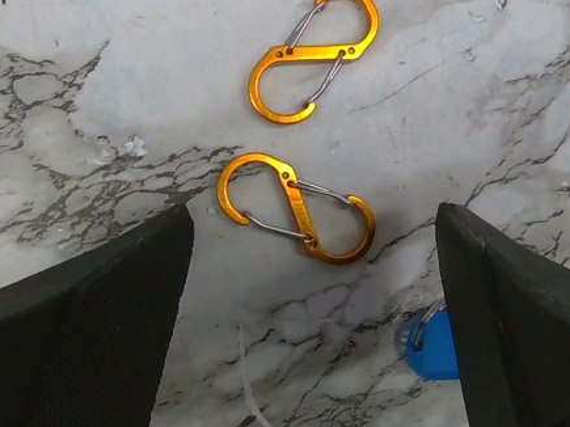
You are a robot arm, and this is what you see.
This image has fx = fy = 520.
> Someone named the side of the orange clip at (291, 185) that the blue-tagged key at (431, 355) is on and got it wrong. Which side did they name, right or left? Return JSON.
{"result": "left"}
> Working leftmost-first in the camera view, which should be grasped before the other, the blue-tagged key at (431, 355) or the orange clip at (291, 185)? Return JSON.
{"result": "the orange clip"}
